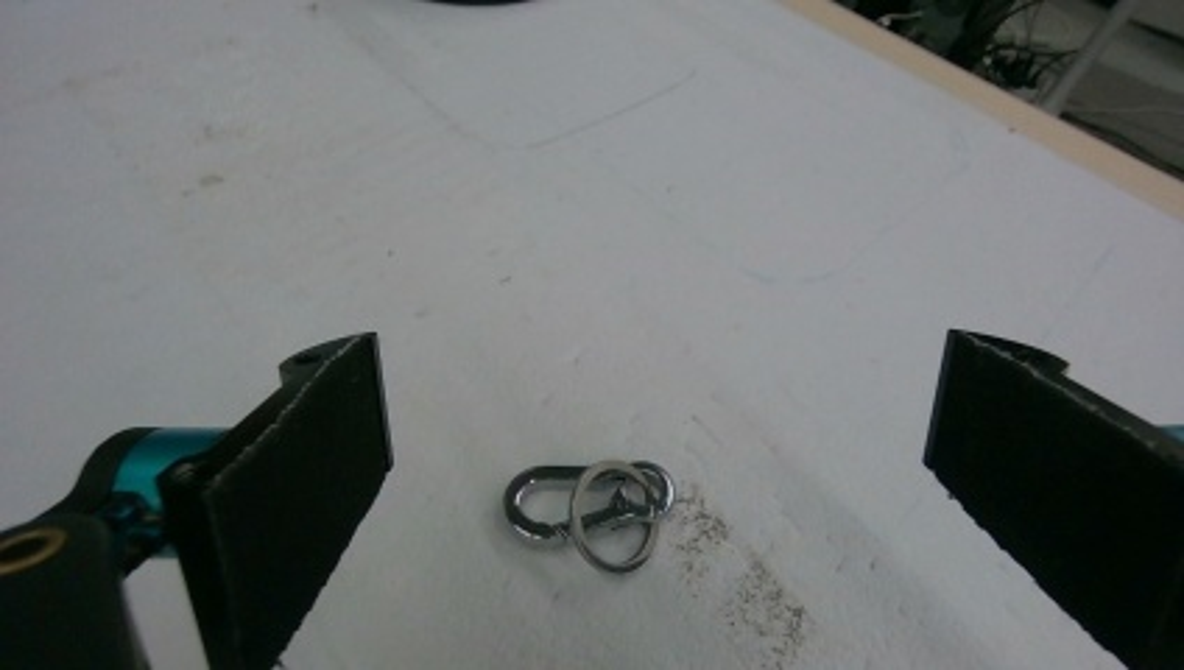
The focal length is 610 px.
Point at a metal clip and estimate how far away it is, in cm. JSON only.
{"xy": [626, 512], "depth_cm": 16.8}
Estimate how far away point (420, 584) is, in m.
0.16
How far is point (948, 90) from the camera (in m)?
0.37
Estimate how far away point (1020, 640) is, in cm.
16.3
